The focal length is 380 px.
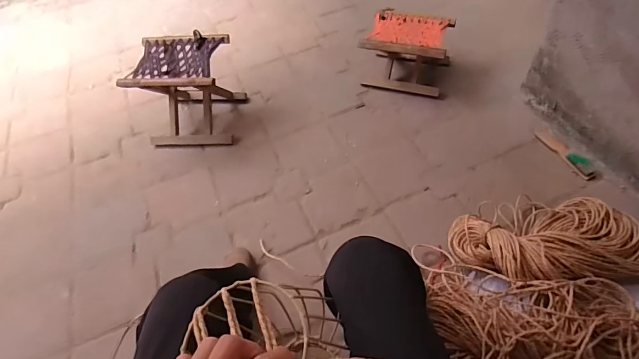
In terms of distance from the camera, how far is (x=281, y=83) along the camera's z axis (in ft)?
4.848

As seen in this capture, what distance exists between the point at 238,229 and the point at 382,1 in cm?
140.1

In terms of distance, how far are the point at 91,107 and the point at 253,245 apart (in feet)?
3.116

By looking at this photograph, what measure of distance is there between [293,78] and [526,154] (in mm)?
877

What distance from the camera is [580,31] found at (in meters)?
0.995

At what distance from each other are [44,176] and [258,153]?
709 mm

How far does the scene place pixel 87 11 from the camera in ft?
6.770

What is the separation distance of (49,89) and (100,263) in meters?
0.975

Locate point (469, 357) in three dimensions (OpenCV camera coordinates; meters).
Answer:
(0.297, 0.350, 0.736)

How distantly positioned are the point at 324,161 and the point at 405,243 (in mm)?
393

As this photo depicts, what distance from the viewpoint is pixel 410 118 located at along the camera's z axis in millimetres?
1273

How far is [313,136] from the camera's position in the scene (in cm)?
129.8

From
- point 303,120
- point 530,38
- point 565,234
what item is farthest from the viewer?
point 530,38

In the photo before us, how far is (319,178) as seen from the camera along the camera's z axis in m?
1.179

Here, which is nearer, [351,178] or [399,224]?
[399,224]

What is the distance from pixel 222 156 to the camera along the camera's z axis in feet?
4.186

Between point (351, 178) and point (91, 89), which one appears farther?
point (91, 89)

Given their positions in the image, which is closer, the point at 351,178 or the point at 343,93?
the point at 351,178

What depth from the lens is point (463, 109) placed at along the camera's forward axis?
4.253ft

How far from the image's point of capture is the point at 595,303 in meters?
0.807

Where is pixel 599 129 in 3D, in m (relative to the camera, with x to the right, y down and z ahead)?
(0.834, -0.149, 1.070)

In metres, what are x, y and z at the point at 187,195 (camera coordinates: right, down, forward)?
(-0.391, 0.048, 1.175)

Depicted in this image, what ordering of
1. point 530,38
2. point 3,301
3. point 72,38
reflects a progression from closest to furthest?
point 3,301, point 530,38, point 72,38
